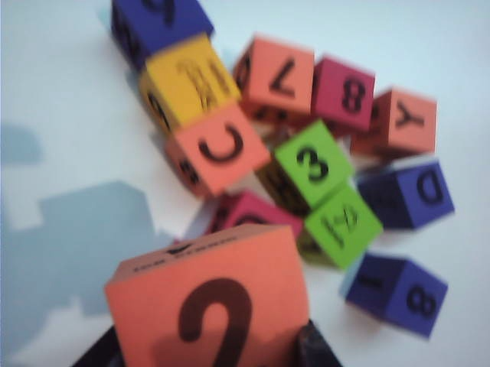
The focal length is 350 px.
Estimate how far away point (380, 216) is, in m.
0.310
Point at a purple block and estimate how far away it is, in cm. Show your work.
Position in the image: (392, 287)
Edge pixels: (386, 320), (410, 260)
Size in pixels = √((410 - 386)² + (320 - 260)²) = 65 px
True size ≈ 5.0 cm
Distance = focal length · true size / size in pixels = 350 · 5.0 / 65 = 26.9 cm
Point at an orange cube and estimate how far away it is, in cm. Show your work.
Position in the image: (204, 301)
Edge pixels: (106, 295), (306, 295)
Size in pixels = 306 - 106 = 200 px
True size ≈ 5.0 cm
Distance = focal length · true size / size in pixels = 350 · 5.0 / 200 = 8.8 cm
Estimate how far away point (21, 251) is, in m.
0.226
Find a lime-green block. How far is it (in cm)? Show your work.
Position in the image: (310, 157)
Edge pixels: (296, 135), (333, 190)
Size in pixels = √((333 - 296)² + (190 - 135)²) = 66 px
True size ≈ 5.0 cm
Distance = focal length · true size / size in pixels = 350 · 5.0 / 66 = 26.5 cm
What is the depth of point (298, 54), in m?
0.263
